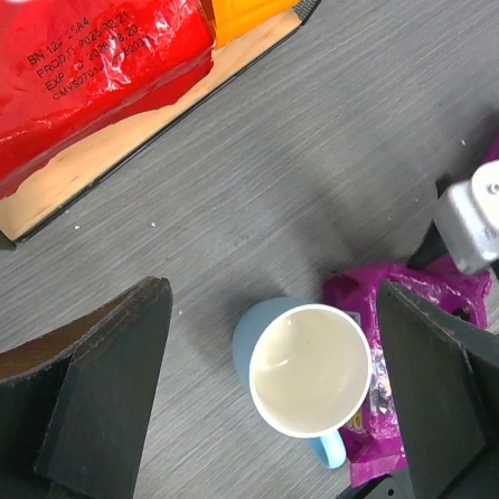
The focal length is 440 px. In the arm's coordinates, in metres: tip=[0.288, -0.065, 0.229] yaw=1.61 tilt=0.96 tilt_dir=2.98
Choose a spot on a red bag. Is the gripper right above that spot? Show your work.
Red bag: pixel (45, 74)
Going straight down, the gripper lands at: (203, 271)
Error right in the image ≈ -0.070 m
Error up in the image ≈ 0.064 m
Image right, in the arm's axes = (cos(yaw), sin(yaw)) = (cos(1.61), sin(1.61)) = (-0.039, 0.999)
Image up, in the arm's axes = (-sin(yaw), cos(yaw)) = (-0.999, -0.039)
Move = error right · image right + error up · image up = -0.070 · (-0.039, 0.999) + 0.064 · (-0.999, -0.039) = (-0.061, -0.072) m
New position = tip + move = (0.288, -0.065) + (-0.061, -0.072) = (0.227, -0.137) m
Length of the move = √((-0.061)² + (-0.072)²) = 0.094 m
Lined up (within 0.02 m)? 0.094 ≥ 0.02, so no
